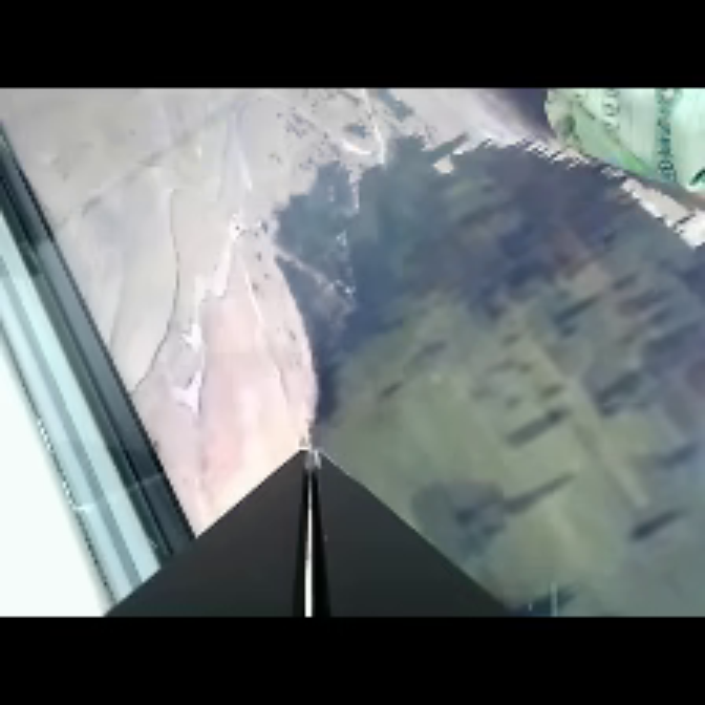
distance from camera to the spot at (89, 577): 50.9 centimetres.
distance from camera to the spot at (51, 291): 59.5 centimetres.
distance from camera to the spot at (39, 366): 57.7 centimetres.
distance from camera to the spot at (73, 552): 51.8 centimetres.
distance from camera to the spot at (121, 470): 52.9 centimetres.
